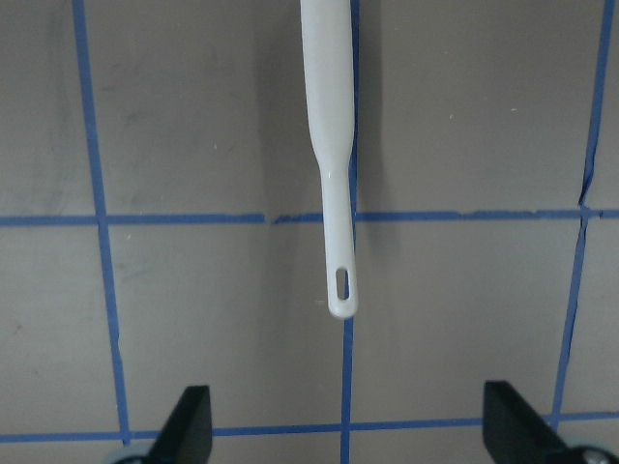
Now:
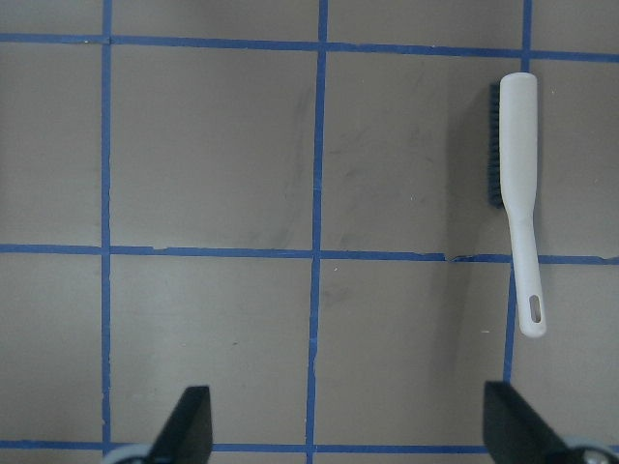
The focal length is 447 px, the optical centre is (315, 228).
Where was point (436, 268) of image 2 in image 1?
[255, 232]
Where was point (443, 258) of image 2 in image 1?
[262, 220]
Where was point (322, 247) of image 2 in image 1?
[108, 212]
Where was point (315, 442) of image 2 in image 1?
[131, 429]
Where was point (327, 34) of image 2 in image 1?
out of view
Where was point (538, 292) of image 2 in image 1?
[347, 263]
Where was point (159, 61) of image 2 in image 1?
out of view
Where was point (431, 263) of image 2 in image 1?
[248, 226]
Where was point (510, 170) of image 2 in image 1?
[319, 109]
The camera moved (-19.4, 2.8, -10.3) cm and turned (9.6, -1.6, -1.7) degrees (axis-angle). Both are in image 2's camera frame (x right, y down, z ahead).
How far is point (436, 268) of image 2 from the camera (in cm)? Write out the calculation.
Same point in image 1: (255, 232)
Lens distortion: small
Without the rotation = (255, 232) rotated by (-9.6, 1.6, 1.7) degrees = (266, 306)
Parallax in x = 266 - 436 = -170 px
Pixels from centre = 266 - 315 = -49 px
Depth = (focal length * move right - pixels from centre * move ahead) / parallax = (447 * (-19.4) - (-49) * (-10.3)) / (-170) = (-8671.8 - 504.7) / (-170) = -9176.5 / (-170) = 54.0 cm
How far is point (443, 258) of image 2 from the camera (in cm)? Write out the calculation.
Same point in image 1: (262, 220)
Lens distortion: small
Without the rotation = (262, 220) rotated by (-9.6, 1.6, 1.7) degrees = (273, 294)
Parallax in x = 273 - 443 = -170 px
Pixels from centre = 273 - 315 = -42 px
Depth = (focal length * move right - pixels from centre * move ahead) / parallax = (447 * (-19.4) - (-42) * (-10.3)) / (-170) = (-8671.8 - 432.6) / (-170) = -9104.4 / (-170) = 53.6 cm
